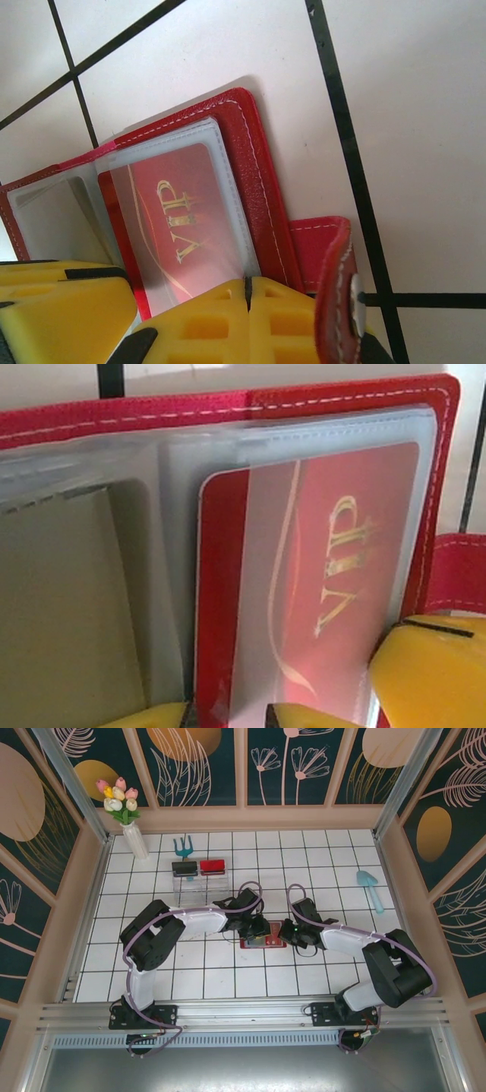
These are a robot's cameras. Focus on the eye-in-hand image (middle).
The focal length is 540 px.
> side-to-side offset of the red credit card at (332, 557) from fingertips
0.8 inches right.
> How far in front of the end effector tip, along its axis, is the red credit card at (332, 557)?
0.7 inches.
